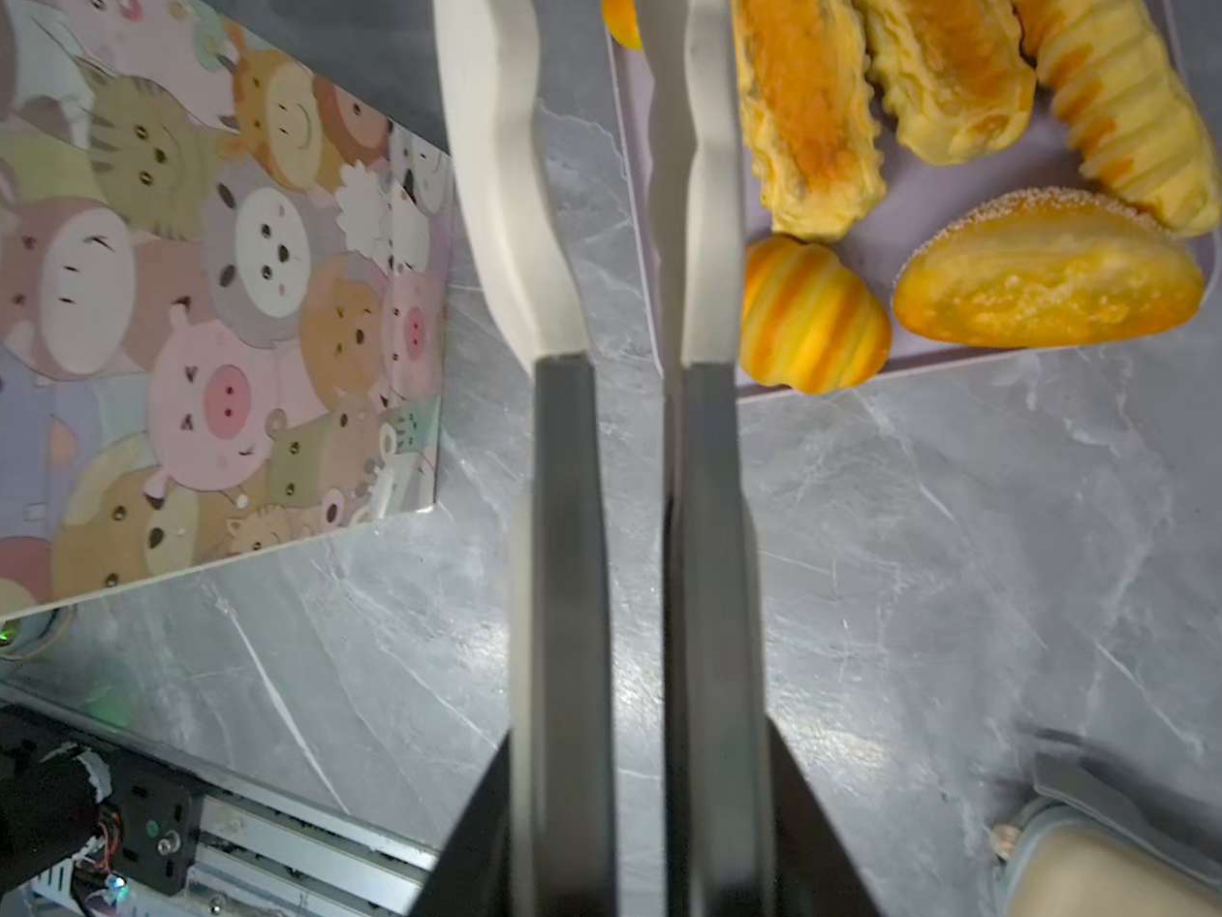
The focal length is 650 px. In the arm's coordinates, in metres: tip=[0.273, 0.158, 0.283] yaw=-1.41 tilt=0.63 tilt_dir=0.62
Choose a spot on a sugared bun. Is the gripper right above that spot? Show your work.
Sugared bun: pixel (1051, 281)
Spot straight below the gripper: (633, 746)
Offset right in the picture ~ 0.114 m
Offset up in the picture ~ 0.102 m
Picture right, in the arm's axes = (cos(yaw), sin(yaw)) = (cos(-1.41), sin(-1.41)) = (0.160, -0.987)
Picture up, in the arm's axes = (-sin(yaw), cos(yaw)) = (0.987, 0.160)
Move = offset right * picture right + offset up * picture up = 0.114 * (0.160, -0.987) + 0.102 * (0.987, 0.160) = (0.119, -0.096) m
New position = tip + move = (0.273, 0.158) + (0.119, -0.096) = (0.392, 0.062) m
Distance to move = sqrt(0.119**2 + (-0.096)**2) = 0.153 m
Lined up (within 0.02 m)? 0.153 >= 0.02, so no
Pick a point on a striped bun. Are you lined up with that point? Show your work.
Striped bun: pixel (809, 310)
Spot straight below the gripper: (633, 746)
Offset right in the picture ~ 0.017 m
Offset up in the picture ~ 0.096 m
Picture right, in the arm's axes = (cos(yaw), sin(yaw)) = (cos(-1.41), sin(-1.41)) = (0.160, -0.987)
Picture up, in the arm's axes = (-sin(yaw), cos(yaw)) = (0.987, 0.160)
Move = offset right * picture right + offset up * picture up = 0.017 * (0.160, -0.987) + 0.096 * (0.987, 0.160) = (0.097, -0.001) m
New position = tip + move = (0.273, 0.158) + (0.097, -0.001) = (0.370, 0.157) m
Distance to move = sqrt(0.097**2 + (-0.001)**2) = 0.097 m
Lined up (within 0.02 m)? 0.097 >= 0.02, so no
